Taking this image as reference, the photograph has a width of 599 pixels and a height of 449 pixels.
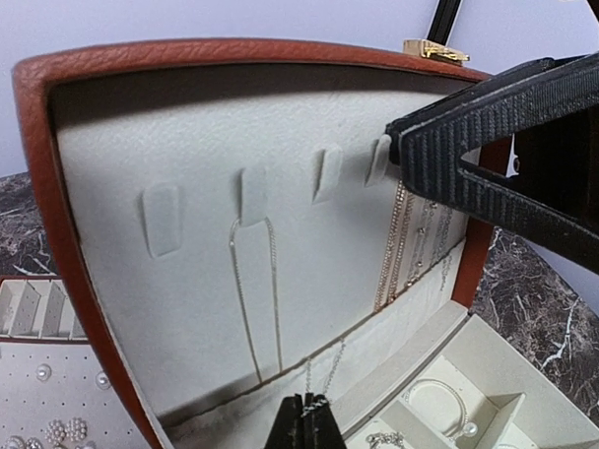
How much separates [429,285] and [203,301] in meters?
0.152

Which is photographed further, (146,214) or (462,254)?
(462,254)

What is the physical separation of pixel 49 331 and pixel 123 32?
0.345 metres

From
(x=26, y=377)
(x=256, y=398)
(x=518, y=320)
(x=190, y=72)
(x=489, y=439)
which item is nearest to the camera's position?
(x=190, y=72)

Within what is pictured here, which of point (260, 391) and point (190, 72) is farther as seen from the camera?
point (260, 391)

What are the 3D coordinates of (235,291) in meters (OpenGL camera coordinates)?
(-0.018, -0.019, -0.091)

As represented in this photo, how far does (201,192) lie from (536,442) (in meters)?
0.316

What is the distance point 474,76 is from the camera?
0.108 m

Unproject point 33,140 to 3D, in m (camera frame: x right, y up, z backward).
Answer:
(-0.040, 0.013, -0.039)

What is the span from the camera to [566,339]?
1.018 feet

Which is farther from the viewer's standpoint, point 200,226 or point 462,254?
point 462,254

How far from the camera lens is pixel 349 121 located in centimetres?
9.4

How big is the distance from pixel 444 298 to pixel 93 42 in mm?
461

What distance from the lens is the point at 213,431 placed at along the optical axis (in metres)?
0.106

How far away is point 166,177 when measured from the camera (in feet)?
0.210

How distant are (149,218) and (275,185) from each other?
0.034 meters

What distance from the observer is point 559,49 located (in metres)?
0.394

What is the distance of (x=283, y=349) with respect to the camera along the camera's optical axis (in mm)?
118

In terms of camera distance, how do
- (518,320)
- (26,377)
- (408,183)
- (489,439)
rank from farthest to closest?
1. (518,320)
2. (489,439)
3. (26,377)
4. (408,183)

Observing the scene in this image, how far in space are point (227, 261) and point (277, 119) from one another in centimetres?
3.8

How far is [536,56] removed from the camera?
0.432 m

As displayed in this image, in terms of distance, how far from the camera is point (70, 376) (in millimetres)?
167

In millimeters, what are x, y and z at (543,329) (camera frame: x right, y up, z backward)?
(291, -123, -316)
